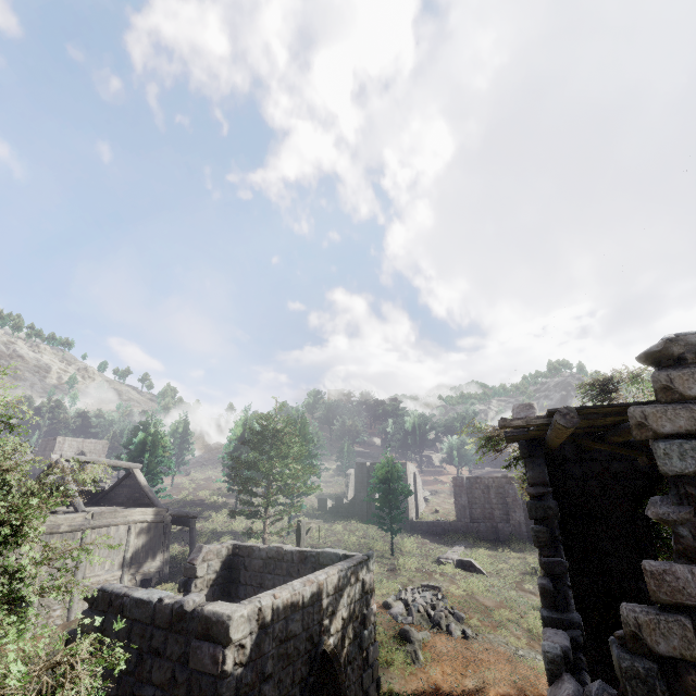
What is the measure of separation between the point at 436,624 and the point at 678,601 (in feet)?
55.2

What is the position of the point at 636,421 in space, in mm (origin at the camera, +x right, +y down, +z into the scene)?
(3400, 864, 4098)

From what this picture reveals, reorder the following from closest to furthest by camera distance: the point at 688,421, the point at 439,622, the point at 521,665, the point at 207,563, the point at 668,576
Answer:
the point at 668,576
the point at 688,421
the point at 207,563
the point at 521,665
the point at 439,622

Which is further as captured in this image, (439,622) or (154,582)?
(154,582)

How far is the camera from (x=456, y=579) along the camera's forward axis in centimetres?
2334

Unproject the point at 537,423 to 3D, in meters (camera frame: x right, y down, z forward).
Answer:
(2.97, 1.18, 5.45)

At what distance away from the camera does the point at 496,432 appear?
12031 mm

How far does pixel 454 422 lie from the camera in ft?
258

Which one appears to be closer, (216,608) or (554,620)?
(554,620)

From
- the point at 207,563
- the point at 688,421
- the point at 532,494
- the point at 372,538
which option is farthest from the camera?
the point at 372,538

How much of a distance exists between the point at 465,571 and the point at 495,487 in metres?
11.8

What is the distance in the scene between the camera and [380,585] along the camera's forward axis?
21781 mm

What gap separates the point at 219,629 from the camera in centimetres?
588

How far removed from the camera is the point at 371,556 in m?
10.6

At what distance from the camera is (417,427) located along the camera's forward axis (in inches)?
3078

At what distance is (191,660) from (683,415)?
8.09m

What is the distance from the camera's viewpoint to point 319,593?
810 centimetres

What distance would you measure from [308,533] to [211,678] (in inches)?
385

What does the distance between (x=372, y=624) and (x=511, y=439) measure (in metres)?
7.00

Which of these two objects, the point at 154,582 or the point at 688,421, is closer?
the point at 688,421

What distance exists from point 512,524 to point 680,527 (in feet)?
116

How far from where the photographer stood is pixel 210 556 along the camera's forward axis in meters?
12.0

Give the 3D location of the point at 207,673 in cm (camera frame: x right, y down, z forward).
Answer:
(-232, 537, 574)
